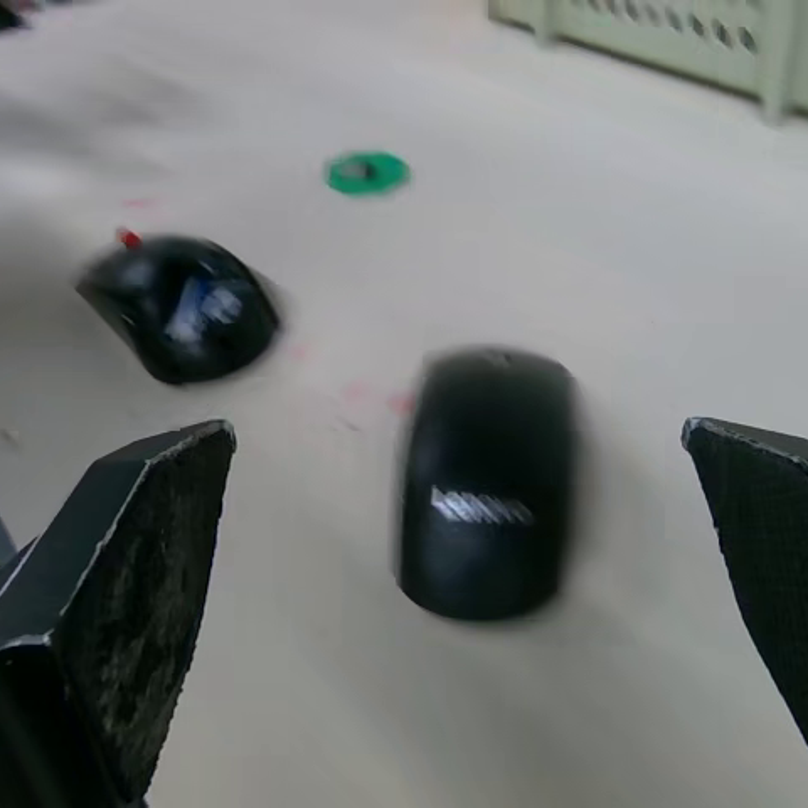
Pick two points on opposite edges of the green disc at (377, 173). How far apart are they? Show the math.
Actual size ≈ 4.8 cm
Edge pixels: (327, 173), (408, 173)
Apparent size = 408 - 327 = 81 px
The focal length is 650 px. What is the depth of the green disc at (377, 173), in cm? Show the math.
Depth = focal length × actual size / apparent size = 650 × 4.8 / 81 = 38.5 cm
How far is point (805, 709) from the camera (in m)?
0.07
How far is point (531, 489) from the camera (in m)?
0.19
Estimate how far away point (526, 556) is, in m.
0.18
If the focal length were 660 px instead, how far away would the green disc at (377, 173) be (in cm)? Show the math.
Depth = focal length × actual size / apparent size = 660 × 4.8 / 81 = 39.1 cm
